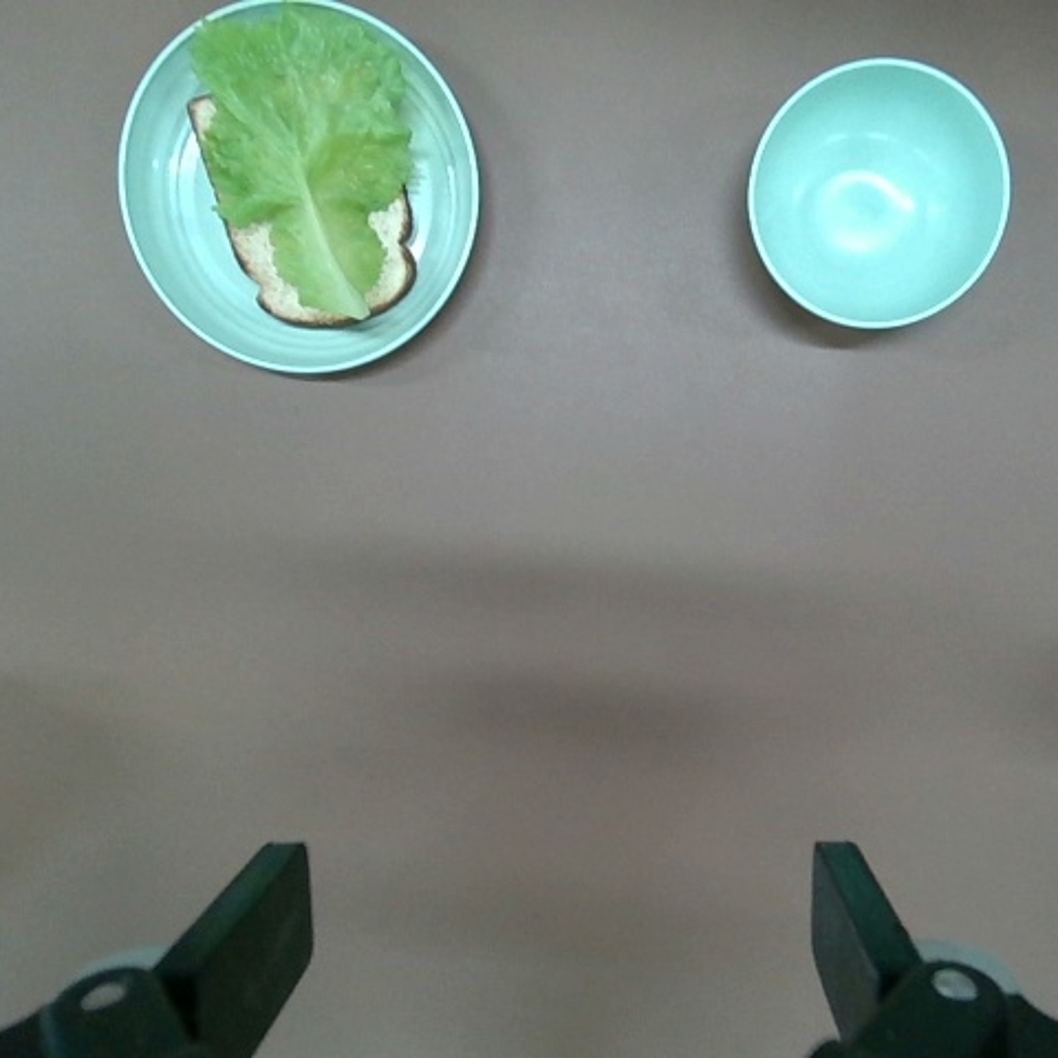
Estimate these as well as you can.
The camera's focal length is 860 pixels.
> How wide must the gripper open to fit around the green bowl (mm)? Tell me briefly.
Best guess: 136 mm.
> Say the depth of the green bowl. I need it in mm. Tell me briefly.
That's 479 mm.
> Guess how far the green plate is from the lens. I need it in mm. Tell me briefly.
Maybe 480 mm.
